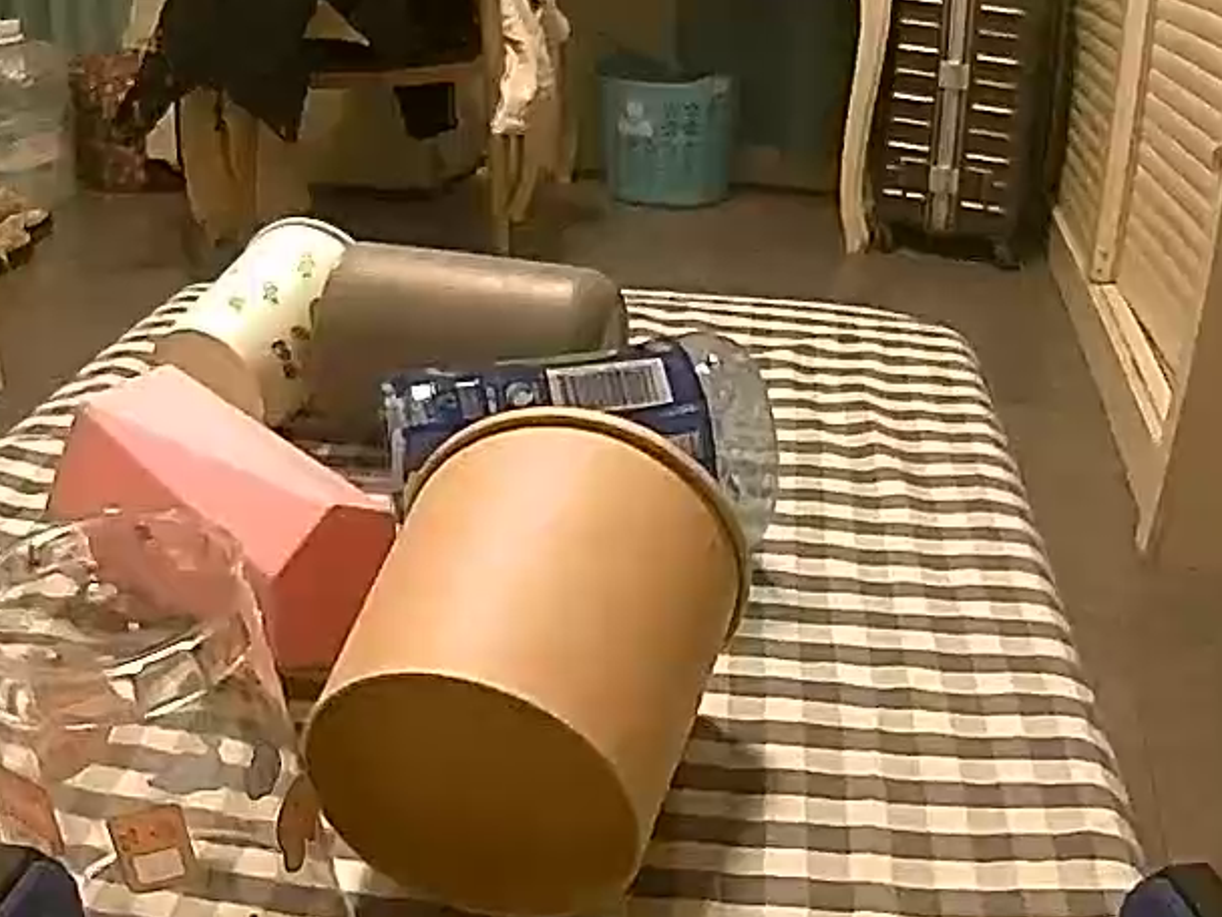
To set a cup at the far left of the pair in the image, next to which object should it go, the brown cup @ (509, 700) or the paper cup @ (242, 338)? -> the paper cup
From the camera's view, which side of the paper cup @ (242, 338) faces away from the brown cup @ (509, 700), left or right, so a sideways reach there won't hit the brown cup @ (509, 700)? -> left
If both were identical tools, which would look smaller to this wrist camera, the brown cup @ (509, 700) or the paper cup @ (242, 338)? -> the paper cup
